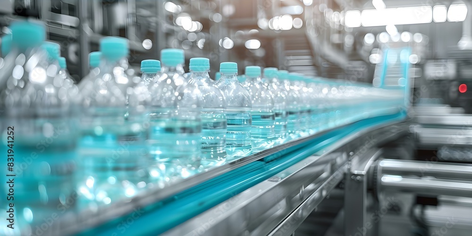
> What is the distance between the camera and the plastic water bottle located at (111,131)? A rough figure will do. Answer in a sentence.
The image puts the plastic water bottle located at (111,131) at a depth of 64 centimeters.
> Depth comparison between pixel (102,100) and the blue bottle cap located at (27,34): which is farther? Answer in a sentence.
Of pixel (102,100) and the blue bottle cap located at (27,34), the one sitting further away is pixel (102,100).
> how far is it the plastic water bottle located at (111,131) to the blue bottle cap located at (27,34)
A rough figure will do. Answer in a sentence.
distance from the plastic water bottle located at (111,131) to the blue bottle cap located at (27,34) is roughly 17 centimeters
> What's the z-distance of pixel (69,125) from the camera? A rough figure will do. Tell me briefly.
The camera is separated from pixel (69,125) by 51 centimeters.
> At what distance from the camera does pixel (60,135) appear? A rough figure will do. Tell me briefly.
Pixel (60,135) has a depth from the camera of 50 centimeters.
